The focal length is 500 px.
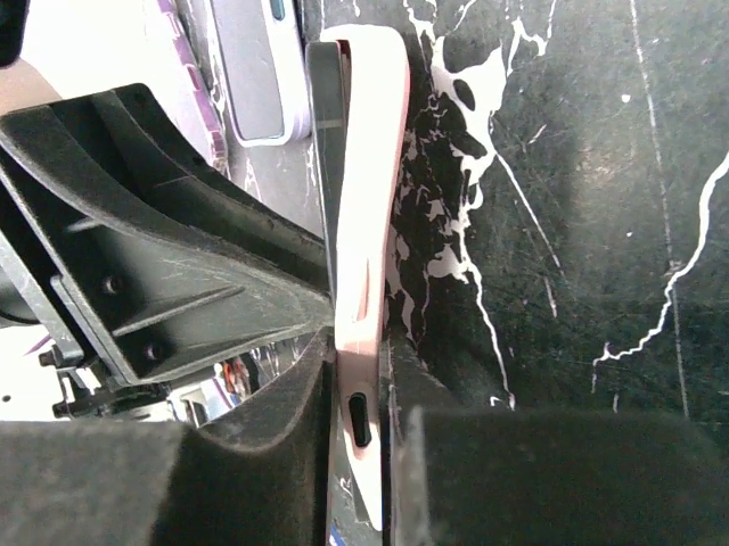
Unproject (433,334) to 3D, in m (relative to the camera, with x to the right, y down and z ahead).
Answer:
(0.023, 0.021, 0.166)

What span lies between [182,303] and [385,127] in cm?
10.2

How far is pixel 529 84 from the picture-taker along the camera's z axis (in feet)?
0.35

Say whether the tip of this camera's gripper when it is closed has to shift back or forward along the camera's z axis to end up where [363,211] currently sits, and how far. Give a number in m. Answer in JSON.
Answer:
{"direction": "back", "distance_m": 0.033}

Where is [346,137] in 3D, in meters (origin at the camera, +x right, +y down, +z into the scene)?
(-0.004, -0.032, 0.116)

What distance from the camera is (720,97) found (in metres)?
0.07

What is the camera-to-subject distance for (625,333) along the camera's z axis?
0.10 m

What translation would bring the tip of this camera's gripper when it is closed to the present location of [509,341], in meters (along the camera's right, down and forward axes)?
(0.041, 0.000, -0.016)

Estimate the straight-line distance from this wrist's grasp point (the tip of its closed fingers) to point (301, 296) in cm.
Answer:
3.2

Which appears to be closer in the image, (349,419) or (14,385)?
(349,419)

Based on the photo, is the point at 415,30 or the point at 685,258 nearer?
the point at 685,258

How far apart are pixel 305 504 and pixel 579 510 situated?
0.116 ft

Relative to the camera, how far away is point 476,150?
125 mm

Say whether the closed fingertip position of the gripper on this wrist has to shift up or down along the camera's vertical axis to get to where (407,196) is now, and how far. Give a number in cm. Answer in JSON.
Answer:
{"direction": "up", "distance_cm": 4.4}

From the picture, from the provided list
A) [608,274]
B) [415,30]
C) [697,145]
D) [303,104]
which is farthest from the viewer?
[303,104]

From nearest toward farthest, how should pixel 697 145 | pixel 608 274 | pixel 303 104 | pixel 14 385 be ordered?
pixel 697 145 < pixel 608 274 < pixel 303 104 < pixel 14 385

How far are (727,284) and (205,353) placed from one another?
0.527 ft

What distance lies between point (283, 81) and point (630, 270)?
0.478 ft

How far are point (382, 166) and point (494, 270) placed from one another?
4.2 cm

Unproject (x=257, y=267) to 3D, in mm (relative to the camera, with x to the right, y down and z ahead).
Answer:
(-36, -2, 169)

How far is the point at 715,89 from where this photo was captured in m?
0.07

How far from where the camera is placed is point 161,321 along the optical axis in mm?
177

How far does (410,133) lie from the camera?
5.83 inches

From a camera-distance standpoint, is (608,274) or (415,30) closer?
(608,274)

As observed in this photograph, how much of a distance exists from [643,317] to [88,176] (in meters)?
0.16

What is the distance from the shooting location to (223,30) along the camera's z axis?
23.5 centimetres

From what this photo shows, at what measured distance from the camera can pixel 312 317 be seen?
174mm
